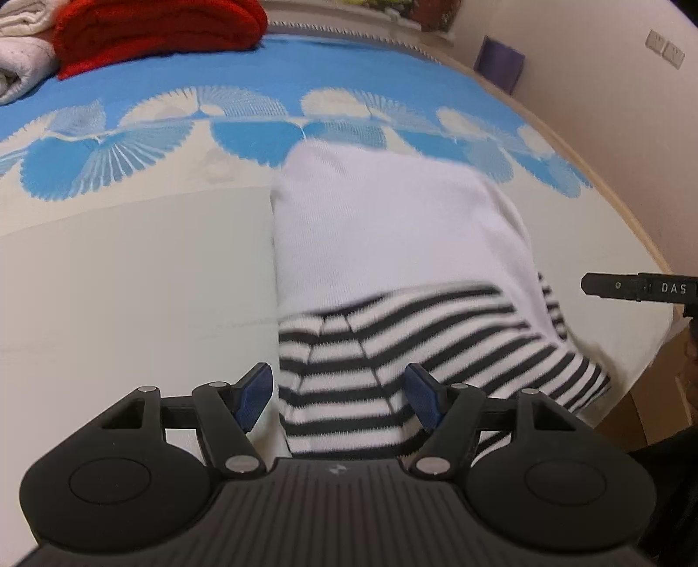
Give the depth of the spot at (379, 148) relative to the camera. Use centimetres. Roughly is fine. About 44 cm
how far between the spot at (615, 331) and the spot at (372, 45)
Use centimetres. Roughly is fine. About 121 cm
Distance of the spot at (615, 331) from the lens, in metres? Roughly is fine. About 0.35 m
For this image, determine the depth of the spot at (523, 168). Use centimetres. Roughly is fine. About 57 cm
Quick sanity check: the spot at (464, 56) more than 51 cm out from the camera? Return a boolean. True
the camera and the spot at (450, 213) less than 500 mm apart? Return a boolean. True
